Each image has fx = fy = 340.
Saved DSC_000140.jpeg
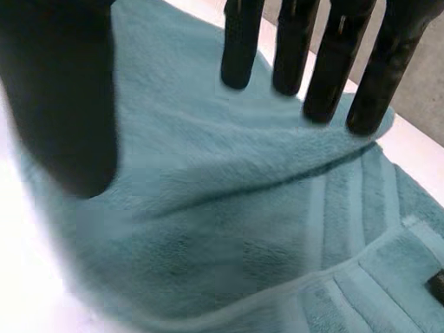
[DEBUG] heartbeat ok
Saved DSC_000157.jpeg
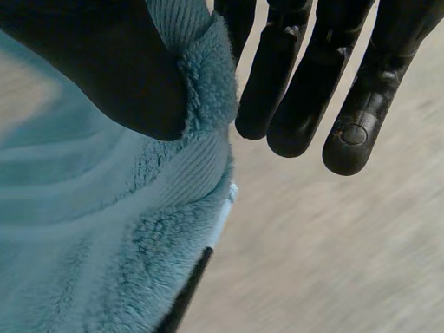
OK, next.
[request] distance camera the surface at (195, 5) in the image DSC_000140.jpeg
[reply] 68.3 cm, roughly.
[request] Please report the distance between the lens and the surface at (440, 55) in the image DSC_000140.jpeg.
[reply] Maybe 55.8 cm.
